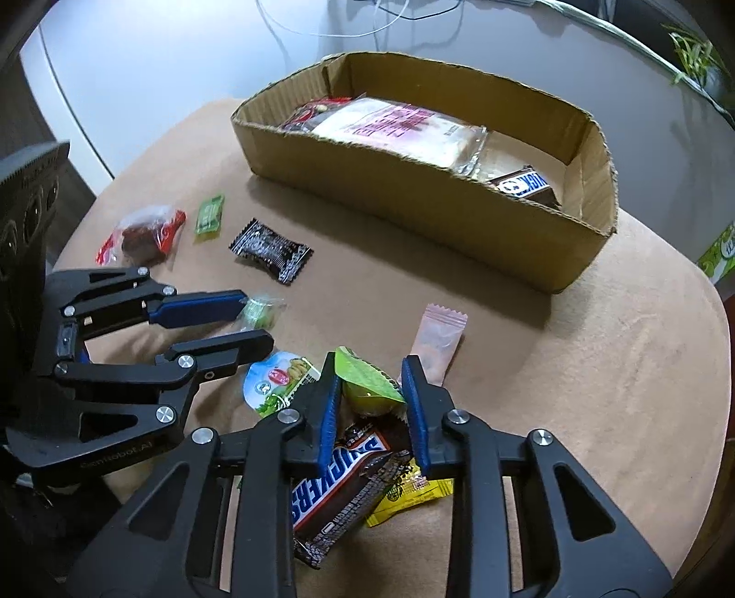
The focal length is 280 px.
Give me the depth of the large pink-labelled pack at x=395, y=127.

The camera is 16.8 cm from the large pink-labelled pack at x=395, y=127.

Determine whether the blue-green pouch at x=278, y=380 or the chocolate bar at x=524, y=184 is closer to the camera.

Pretty sure it's the blue-green pouch.

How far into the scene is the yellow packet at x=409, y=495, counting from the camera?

The camera is 9.4 cm from the yellow packet at x=409, y=495.

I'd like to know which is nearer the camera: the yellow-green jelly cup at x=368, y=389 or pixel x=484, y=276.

The yellow-green jelly cup at x=368, y=389, by the look of it.

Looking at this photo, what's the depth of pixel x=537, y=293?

About 15.0 cm from the camera.

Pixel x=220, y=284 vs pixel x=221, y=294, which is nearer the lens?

Looks like pixel x=221, y=294.

